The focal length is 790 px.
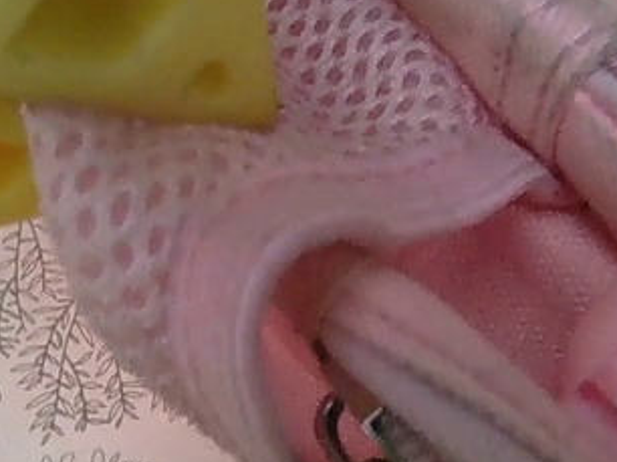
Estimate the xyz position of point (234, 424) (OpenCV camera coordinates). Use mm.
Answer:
(-6, 15, 60)

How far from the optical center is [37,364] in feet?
0.64

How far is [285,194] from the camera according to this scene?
6.4cm

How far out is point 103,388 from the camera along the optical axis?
0.629ft

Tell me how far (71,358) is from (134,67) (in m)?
0.15

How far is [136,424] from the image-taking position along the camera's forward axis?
186 millimetres

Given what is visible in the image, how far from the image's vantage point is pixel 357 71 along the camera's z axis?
0.08 metres

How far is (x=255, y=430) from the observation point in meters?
0.06

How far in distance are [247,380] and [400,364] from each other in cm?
1.3

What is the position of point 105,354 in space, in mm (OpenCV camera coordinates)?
(-53, 32, 200)

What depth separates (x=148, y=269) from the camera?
2.38 inches

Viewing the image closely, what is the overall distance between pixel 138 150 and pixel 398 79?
0.085 feet

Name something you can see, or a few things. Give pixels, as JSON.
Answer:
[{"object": "mesh side pocket", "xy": [166, 214]}]

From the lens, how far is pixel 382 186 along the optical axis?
0.07m

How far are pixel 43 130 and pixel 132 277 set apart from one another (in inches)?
0.52
